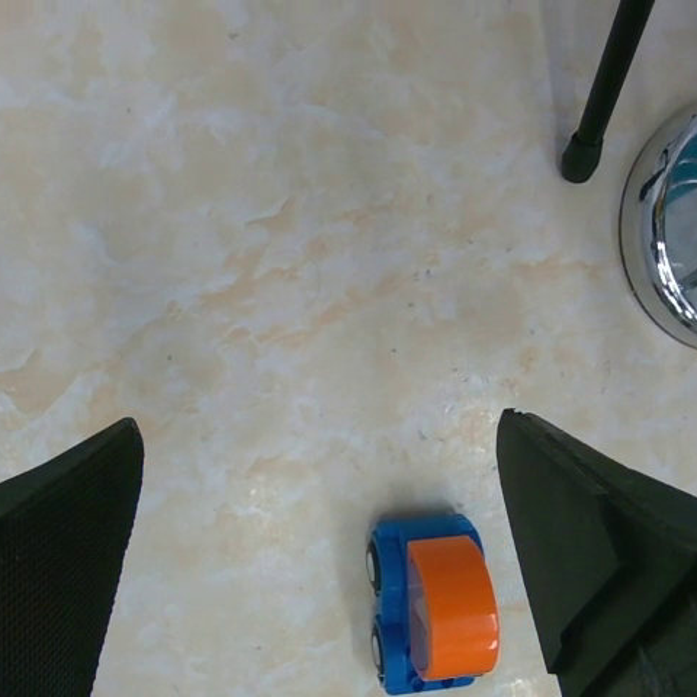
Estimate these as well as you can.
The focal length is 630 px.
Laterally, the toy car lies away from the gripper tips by 1.9 in right.
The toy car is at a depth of 10.9 in.
